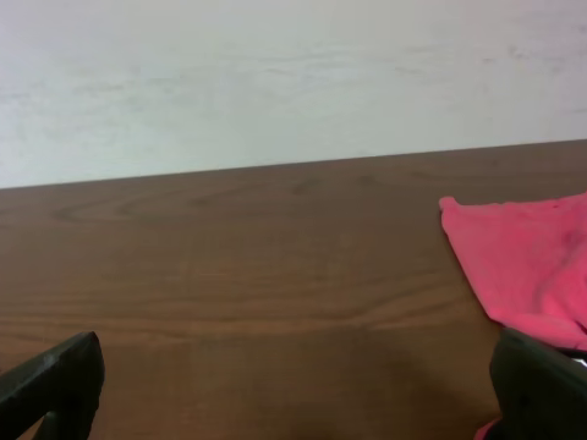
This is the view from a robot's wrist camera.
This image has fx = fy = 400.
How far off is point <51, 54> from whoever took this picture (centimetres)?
About 53.4 centimetres.
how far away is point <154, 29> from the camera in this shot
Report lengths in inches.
It's 20.4 inches away.
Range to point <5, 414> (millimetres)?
It's about 65 millimetres away.
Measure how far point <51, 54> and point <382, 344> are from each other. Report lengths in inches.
Approximately 22.0 inches.
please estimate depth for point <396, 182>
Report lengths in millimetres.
535 millimetres or so.
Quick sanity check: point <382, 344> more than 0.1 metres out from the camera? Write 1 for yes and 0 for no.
1
